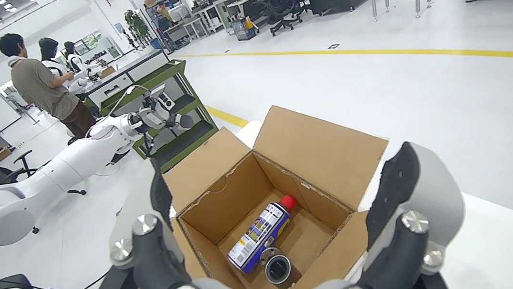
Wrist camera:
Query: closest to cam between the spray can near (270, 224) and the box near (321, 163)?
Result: box
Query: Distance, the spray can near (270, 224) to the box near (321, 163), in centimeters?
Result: 19.4
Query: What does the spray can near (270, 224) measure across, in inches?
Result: 2.5
